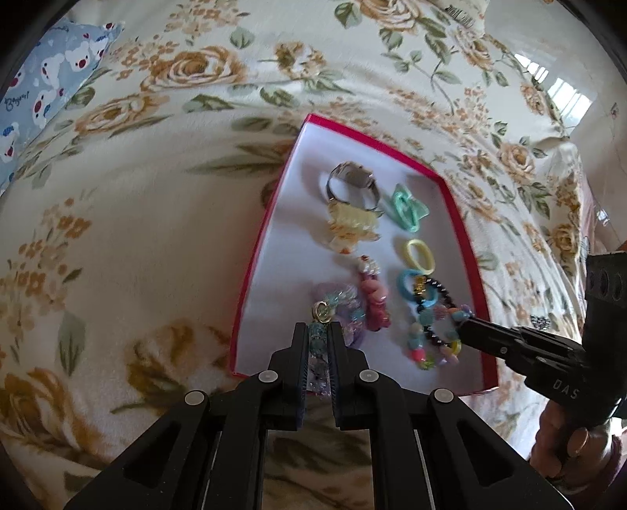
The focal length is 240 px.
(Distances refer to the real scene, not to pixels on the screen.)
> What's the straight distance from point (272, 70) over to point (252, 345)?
43.6 centimeters.
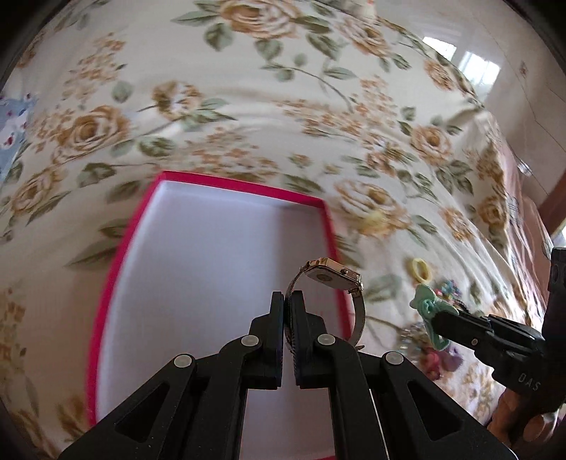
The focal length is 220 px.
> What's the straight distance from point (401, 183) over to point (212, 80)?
43.9 centimeters.
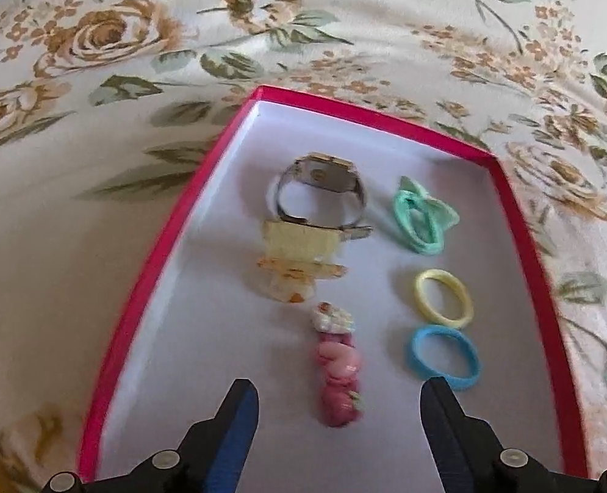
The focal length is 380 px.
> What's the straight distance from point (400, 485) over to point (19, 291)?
22.4 centimeters.
